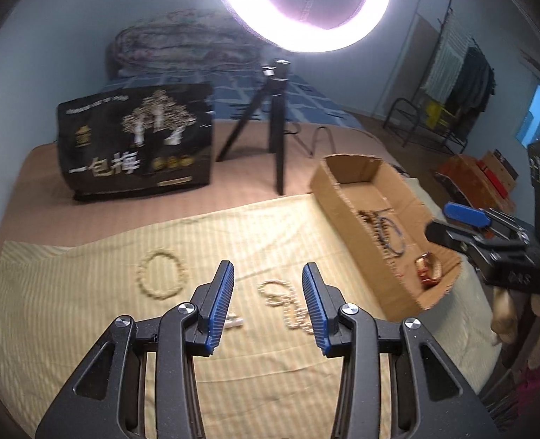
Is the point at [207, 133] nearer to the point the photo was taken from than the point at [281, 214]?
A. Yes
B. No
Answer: A
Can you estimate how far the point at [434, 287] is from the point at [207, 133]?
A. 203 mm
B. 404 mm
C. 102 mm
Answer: B
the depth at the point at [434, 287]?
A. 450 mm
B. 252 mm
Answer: B
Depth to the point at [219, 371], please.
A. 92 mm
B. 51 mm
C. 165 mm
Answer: C
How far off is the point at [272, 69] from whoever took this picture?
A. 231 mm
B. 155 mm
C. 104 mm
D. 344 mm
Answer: A
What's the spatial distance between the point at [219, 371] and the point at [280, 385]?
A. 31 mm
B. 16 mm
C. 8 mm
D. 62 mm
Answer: D
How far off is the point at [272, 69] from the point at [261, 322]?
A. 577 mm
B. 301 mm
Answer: B
